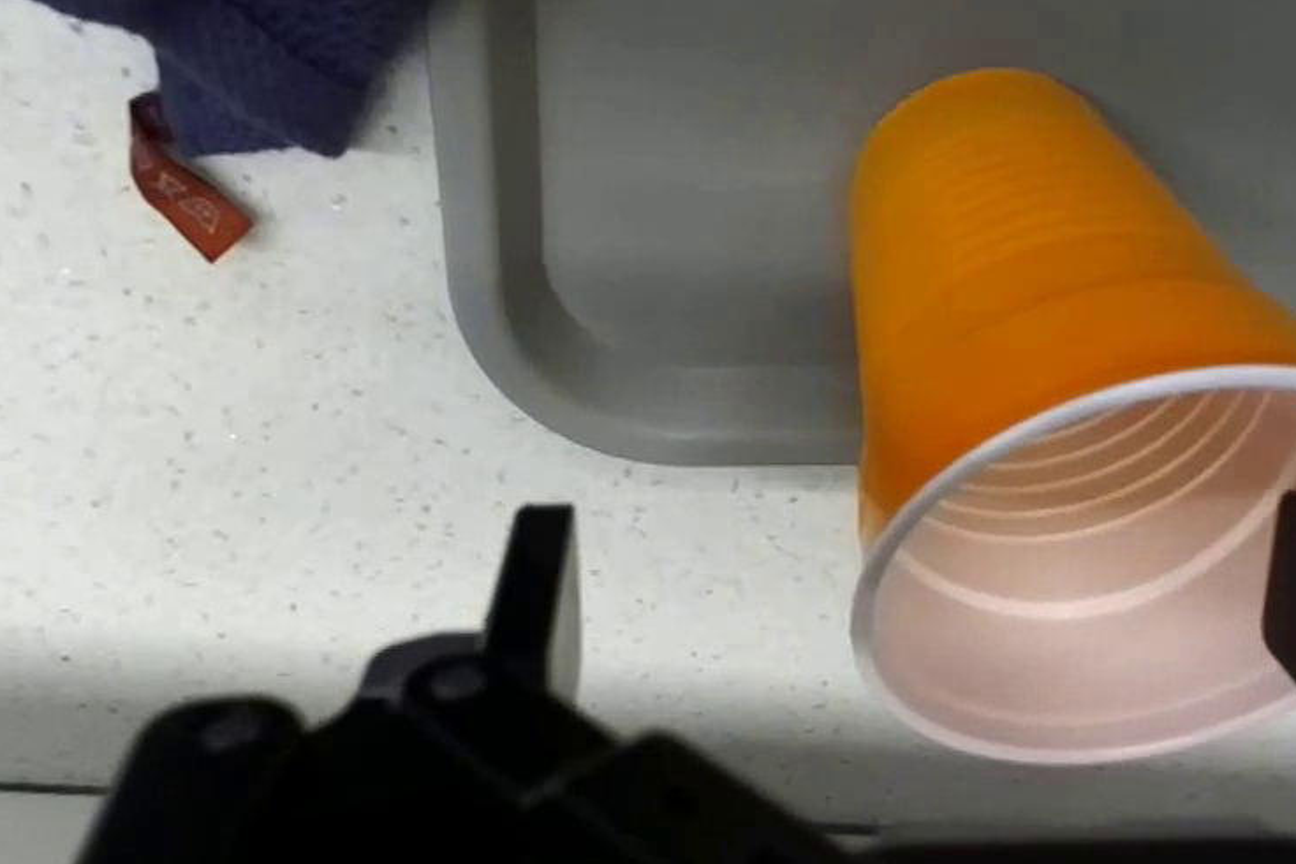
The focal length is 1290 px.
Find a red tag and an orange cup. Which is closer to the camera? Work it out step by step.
Red tag: pixel (189, 201), depth ≈ 27.2 cm
Orange cup: pixel (1104, 398), depth ≈ 17.1 cm
Comparison: 17.1 < 27.2
Answer: orange cup
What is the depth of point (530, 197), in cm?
28.0
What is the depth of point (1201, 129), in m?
0.28
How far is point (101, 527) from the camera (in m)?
0.35
